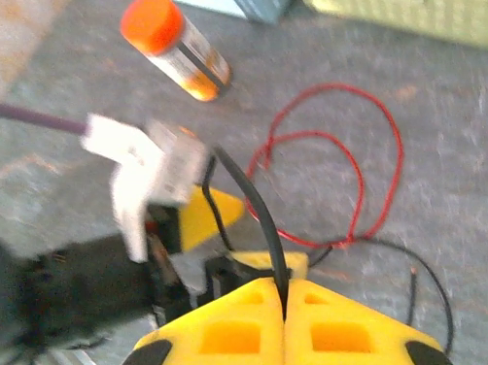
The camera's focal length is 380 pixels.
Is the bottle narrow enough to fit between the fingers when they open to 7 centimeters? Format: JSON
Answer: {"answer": true}
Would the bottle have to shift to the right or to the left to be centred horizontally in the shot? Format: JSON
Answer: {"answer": "right"}
